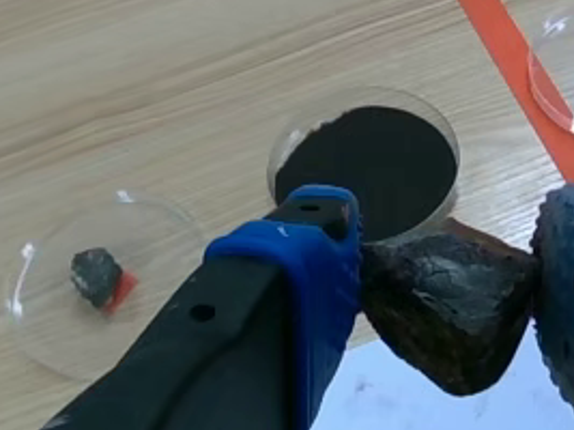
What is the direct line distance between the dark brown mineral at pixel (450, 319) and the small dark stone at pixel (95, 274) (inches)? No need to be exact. Approximately 10 inches.
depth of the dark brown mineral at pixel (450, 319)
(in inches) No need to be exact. Approximately 5 inches.
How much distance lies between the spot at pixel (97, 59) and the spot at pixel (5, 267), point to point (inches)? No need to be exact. Approximately 5 inches.
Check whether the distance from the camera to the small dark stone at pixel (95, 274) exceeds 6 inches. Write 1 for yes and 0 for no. 1
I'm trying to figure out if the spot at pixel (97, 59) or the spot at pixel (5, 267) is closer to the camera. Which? The spot at pixel (5, 267).
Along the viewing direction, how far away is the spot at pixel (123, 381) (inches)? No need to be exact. Approximately 4 inches.
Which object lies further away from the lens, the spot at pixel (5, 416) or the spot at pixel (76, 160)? The spot at pixel (76, 160).
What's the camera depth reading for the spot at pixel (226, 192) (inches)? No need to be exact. Approximately 16 inches.
